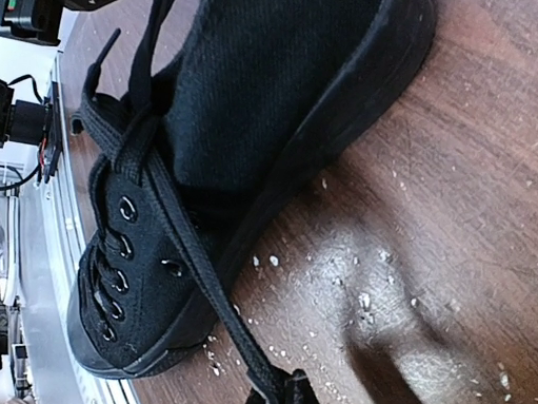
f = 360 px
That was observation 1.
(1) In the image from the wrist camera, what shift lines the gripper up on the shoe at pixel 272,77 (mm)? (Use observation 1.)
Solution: 3 millimeters to the left, 79 millimeters up.
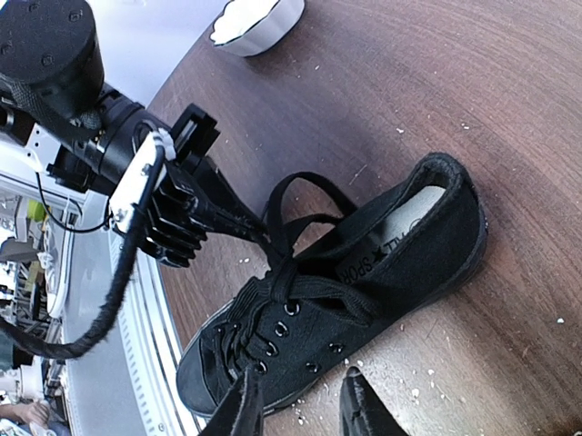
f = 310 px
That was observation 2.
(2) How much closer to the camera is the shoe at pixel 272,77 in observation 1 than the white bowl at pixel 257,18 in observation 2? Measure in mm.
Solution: 211 millimeters.
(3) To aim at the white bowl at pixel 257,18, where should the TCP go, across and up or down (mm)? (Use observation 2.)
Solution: 45 millimeters to the left, 171 millimeters up.
